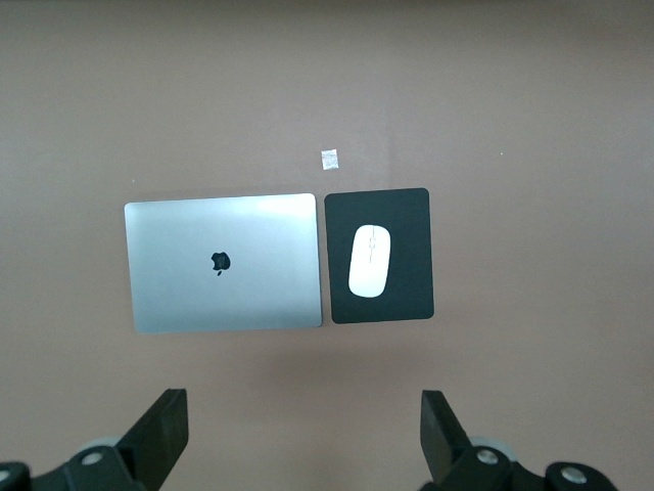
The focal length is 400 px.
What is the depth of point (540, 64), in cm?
59.6
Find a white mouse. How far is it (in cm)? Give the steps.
Pixel: (371, 246)
Opposite edges: (365, 297), (374, 225)
Size in pixels = √((374 - 365)² + (297 - 225)²) = 73 px
True size ≈ 11.5 cm
Depth = focal length · true size / size in pixels = 400 · 11.5 / 73 = 63.0 cm
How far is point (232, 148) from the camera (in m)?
0.618
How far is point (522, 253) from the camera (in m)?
0.621
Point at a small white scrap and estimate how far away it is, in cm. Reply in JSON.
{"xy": [330, 158], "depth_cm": 61.5}
